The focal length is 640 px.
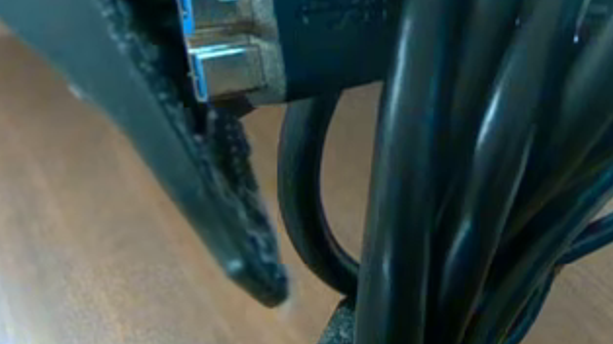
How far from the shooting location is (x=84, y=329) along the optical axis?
56.1 centimetres

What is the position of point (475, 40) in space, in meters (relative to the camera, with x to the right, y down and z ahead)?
(0.019, -0.015, 0.069)

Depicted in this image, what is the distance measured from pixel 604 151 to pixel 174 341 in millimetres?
511

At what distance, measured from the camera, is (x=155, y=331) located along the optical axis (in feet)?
1.814

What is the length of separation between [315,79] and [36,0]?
0.058m

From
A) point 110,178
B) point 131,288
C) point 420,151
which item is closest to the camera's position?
point 420,151

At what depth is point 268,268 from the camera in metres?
0.109

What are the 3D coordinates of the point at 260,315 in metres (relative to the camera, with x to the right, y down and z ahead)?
(-0.035, 0.118, 0.556)

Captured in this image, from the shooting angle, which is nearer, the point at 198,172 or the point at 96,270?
the point at 198,172

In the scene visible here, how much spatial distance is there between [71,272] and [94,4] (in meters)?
0.528

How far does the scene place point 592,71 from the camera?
0.064 metres

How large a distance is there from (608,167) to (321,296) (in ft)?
1.650

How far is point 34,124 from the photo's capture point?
0.778 metres

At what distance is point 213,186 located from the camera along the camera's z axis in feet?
0.360

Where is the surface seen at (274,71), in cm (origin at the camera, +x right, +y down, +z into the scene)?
(-0.4, -1.5, 9.6)

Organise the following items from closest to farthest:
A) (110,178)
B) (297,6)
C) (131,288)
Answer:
(297,6)
(131,288)
(110,178)

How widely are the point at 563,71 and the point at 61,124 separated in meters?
0.770

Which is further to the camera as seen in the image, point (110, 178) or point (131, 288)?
point (110, 178)

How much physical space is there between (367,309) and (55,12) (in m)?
0.083

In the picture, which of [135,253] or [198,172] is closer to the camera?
[198,172]

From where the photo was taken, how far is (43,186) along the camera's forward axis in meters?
0.696

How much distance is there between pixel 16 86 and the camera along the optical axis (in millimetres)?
840

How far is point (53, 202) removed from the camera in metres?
0.680
